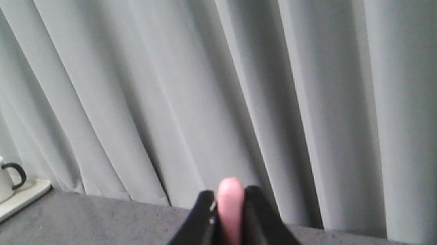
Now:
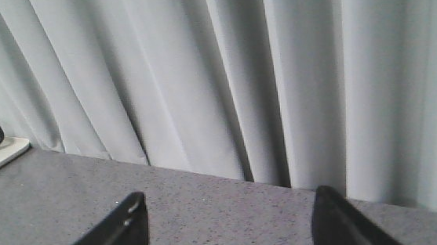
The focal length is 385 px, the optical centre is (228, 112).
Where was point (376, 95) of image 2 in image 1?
[415, 123]
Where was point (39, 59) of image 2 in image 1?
[61, 98]
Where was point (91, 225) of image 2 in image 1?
out of view
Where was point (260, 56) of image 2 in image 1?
[284, 86]
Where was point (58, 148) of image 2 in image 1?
[78, 189]
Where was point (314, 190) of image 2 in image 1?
[349, 232]
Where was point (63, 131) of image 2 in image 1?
[83, 171]
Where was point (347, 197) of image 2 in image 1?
[389, 238]
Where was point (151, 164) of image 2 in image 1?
[172, 205]
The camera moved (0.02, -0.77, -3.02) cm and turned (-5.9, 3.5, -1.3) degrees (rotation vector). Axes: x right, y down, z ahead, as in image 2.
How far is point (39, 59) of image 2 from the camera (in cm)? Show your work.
Match in image 1: (61, 98)
Lens distortion: small
With the camera's turn undone = (61, 98) rotated by (5.9, -3.5, 1.3) degrees = (31, 53)
Parallax in x = 31 - 39 = -8 px, too small to triangulate
Depth by eye ≈ 68.7 cm
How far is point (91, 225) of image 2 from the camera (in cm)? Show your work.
Match in image 1: out of view, so can't triangulate
Depth by eye ≈ 59.3 cm
